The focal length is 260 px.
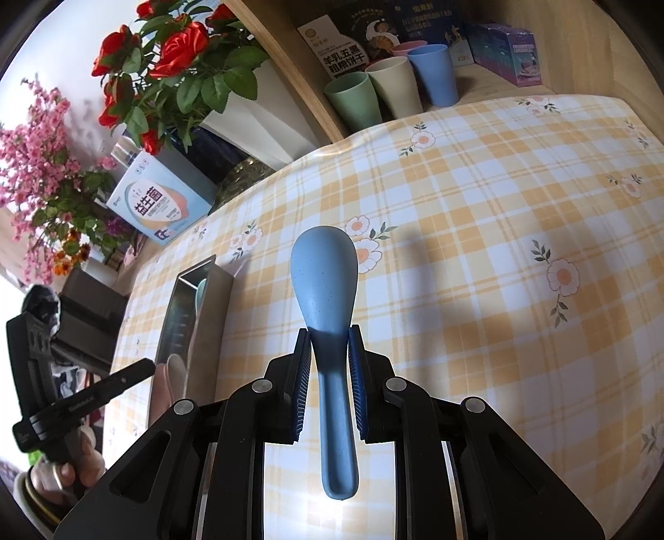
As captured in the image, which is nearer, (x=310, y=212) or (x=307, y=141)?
(x=310, y=212)

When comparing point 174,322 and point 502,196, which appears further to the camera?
point 174,322

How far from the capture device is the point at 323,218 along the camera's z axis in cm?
28.4

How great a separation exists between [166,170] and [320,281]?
53.5 centimetres

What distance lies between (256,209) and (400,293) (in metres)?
0.273

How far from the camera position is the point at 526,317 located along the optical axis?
134mm

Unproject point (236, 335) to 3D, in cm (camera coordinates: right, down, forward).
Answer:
(-10.0, 6.5, 26.4)

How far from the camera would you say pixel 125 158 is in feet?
1.651

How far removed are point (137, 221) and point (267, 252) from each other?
0.550 m

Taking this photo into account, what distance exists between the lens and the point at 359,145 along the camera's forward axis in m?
0.309

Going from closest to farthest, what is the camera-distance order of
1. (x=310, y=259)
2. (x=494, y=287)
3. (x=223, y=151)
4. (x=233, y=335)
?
(x=310, y=259)
(x=494, y=287)
(x=233, y=335)
(x=223, y=151)

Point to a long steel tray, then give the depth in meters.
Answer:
[216, 299], 0.279 meters

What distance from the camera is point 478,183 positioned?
20.4 cm

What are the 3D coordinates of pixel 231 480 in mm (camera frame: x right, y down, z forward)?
(-23, 48, 43)

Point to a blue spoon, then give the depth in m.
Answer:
(324, 283), 0.123 m

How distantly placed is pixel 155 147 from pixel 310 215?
29.5 cm

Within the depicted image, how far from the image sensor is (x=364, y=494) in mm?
127

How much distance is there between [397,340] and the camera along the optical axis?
0.177 m

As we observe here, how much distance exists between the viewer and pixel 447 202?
213 millimetres
